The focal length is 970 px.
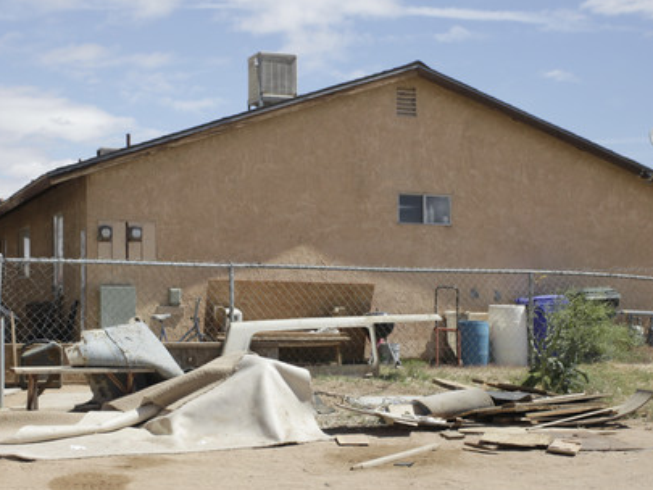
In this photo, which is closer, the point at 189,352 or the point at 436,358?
the point at 189,352

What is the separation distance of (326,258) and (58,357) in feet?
18.6

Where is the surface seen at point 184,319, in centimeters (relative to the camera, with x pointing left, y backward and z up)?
(214, -1465, -113)

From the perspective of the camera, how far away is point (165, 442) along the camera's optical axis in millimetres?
7816

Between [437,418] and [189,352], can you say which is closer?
[437,418]

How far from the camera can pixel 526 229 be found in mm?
17529

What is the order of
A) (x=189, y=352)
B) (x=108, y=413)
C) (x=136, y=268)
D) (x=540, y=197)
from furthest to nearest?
(x=540, y=197), (x=136, y=268), (x=189, y=352), (x=108, y=413)

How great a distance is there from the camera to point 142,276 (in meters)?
14.5

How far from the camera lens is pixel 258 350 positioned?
1213 centimetres

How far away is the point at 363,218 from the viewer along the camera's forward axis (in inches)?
638

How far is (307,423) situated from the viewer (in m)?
8.40

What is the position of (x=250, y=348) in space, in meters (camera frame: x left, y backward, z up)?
(0.93, -12.00, -1.28)

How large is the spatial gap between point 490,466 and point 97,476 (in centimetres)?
284

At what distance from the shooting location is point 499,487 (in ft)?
21.3

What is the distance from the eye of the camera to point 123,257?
14.4 meters

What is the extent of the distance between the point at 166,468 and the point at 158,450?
58 cm

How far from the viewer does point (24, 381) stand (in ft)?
36.7

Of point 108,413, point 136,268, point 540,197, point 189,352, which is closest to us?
point 108,413

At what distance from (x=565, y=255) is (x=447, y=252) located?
2.51 meters

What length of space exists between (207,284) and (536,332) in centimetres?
534

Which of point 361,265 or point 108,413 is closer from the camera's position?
point 108,413

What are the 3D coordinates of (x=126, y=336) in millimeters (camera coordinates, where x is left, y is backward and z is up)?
(1942, -9433, -884)

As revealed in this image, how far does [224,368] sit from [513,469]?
2.81 m
